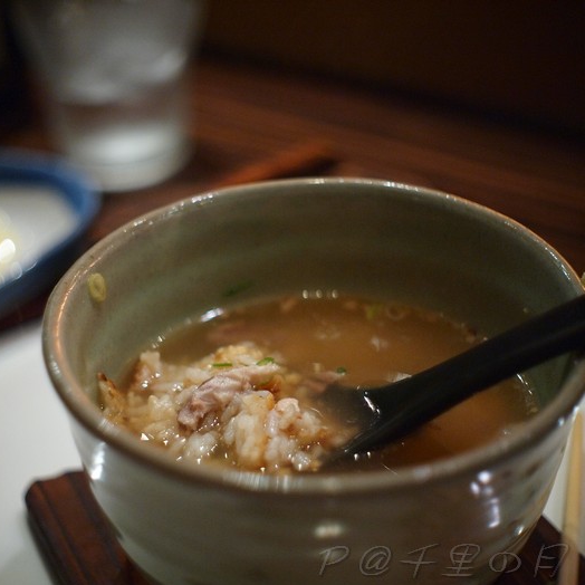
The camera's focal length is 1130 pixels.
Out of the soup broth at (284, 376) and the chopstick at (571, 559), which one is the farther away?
soup broth
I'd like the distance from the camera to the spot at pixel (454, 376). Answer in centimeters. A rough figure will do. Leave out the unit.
24
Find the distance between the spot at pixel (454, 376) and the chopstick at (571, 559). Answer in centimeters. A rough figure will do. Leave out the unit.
5
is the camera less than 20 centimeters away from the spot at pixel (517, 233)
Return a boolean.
false
